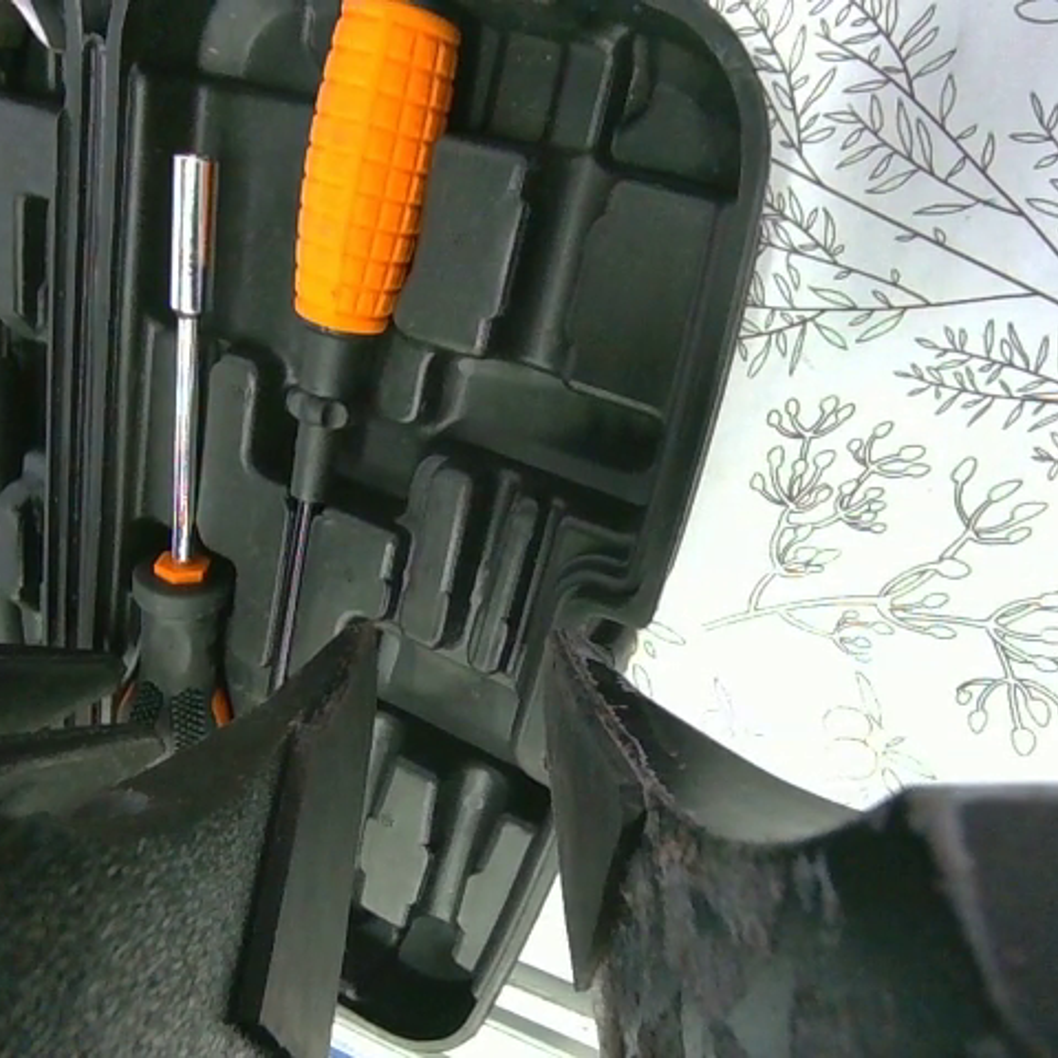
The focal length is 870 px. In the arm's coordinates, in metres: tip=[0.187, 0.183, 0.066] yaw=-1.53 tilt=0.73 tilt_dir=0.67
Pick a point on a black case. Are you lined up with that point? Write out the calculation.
Black case: at (525, 450)
Spot straight below the gripper: (540, 581)
Error right in the image ~ -0.009 m
Error up in the image ~ 0.024 m
Image right, in the arm's axes = (cos(yaw), sin(yaw)) = (cos(-1.53), sin(-1.53)) = (0.041, -0.999)
Image up, in the arm's axes = (-sin(yaw), cos(yaw)) = (0.999, 0.041)
Move = error right * image right + error up * image up = -0.009 * (0.041, -0.999) + 0.024 * (0.999, 0.041) = (0.024, 0.010) m
Target = tip + move = (0.187, 0.183) + (0.024, 0.010) = (0.211, 0.193) m
Length of the move = sqrt(0.024**2 + 0.010**2) = 0.026 m
Lined up (within 0.02 m)? 0.026 >= 0.02, so no
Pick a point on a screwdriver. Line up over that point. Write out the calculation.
Screwdriver: at (389, 78)
Spot straight below the gripper: (540, 581)
Error right in the image ~ -0.030 m
Error up in the image ~ 0.096 m
Image right, in the arm's axes = (cos(yaw), sin(yaw)) = (cos(-1.53), sin(-1.53)) = (0.041, -0.999)
Image up, in the arm's axes = (-sin(yaw), cos(yaw)) = (0.999, 0.041)
Move = error right * image right + error up * image up = -0.030 * (0.041, -0.999) + 0.096 * (0.999, 0.041) = (0.095, 0.034) m
Target = tip + move = (0.187, 0.183) + (0.095, 0.034) = (0.282, 0.217) m
Length of the move = sqrt(0.095**2 + 0.034**2) = 0.101 m
Lined up already (within 0.02 m)? 0.101 >= 0.02, so no
